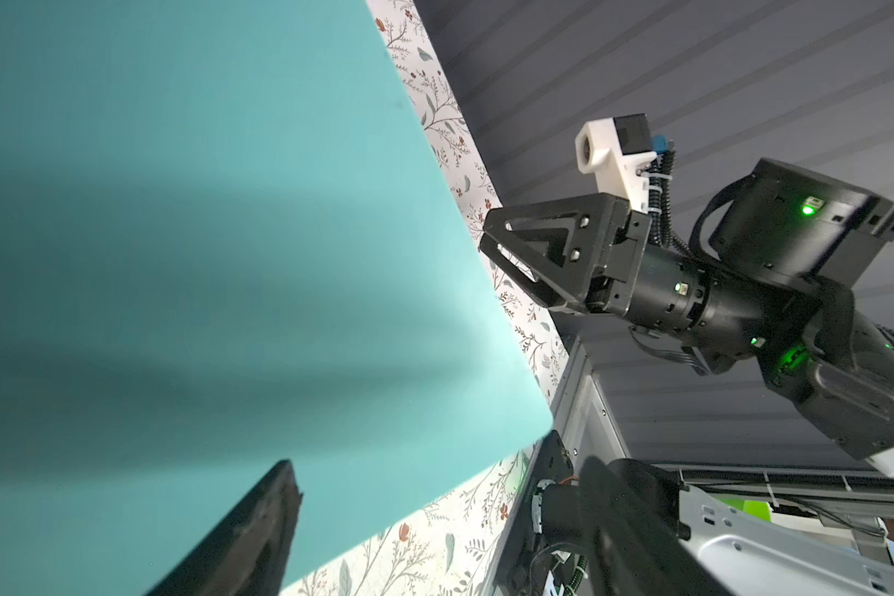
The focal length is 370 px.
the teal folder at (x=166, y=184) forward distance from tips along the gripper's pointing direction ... 41 millimetres
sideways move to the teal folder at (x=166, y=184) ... Left by 74 millimetres
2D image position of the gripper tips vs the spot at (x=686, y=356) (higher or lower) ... Lower
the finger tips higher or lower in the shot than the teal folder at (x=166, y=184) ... Lower
